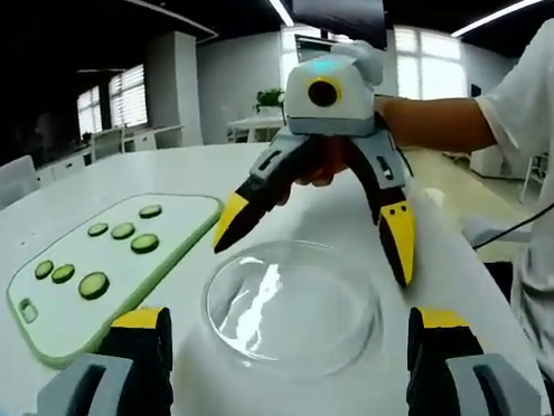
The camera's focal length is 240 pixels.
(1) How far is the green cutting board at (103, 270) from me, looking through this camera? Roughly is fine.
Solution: Around 7 in.
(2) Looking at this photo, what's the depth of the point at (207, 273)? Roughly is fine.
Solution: I'd estimate 7 in.
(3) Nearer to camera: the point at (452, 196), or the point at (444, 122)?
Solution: The point at (444, 122) sits closer.
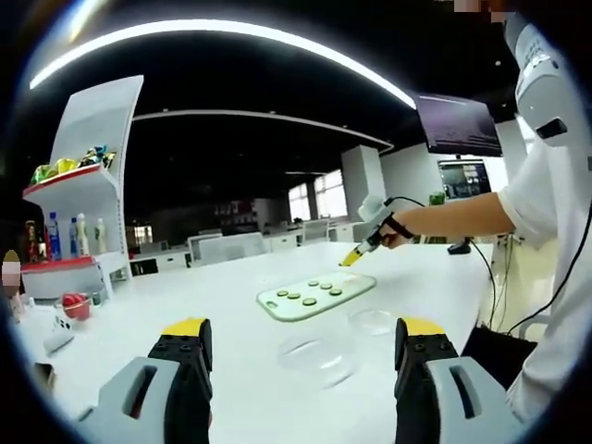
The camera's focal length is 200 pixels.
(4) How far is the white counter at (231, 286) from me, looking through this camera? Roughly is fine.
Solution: Around 24 in.
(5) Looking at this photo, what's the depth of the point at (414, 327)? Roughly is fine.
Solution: I'd estimate 3 in.
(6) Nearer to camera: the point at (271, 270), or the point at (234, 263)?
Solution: The point at (271, 270) sits closer.
